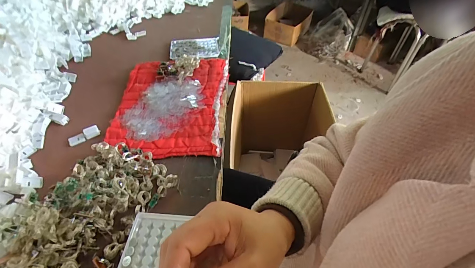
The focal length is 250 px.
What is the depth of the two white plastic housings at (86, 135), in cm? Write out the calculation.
Opposite edges: (68, 142), (98, 128)
Real size ≈ 6.4 cm
Size in the image = sqrt((98 - 68)^2 + (142 - 128)^2) = 33 px
Distance from the camera = focal length * real size / size in the image = 250 * 6.4 / 33 = 48.5 cm
